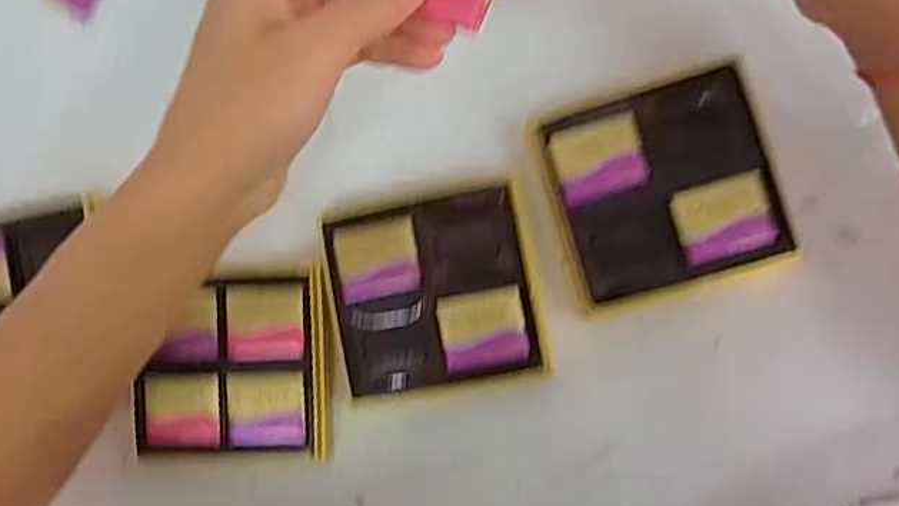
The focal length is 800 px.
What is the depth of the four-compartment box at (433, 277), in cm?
38.2
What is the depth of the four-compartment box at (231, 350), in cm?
39.7
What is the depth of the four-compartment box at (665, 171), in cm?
36.3
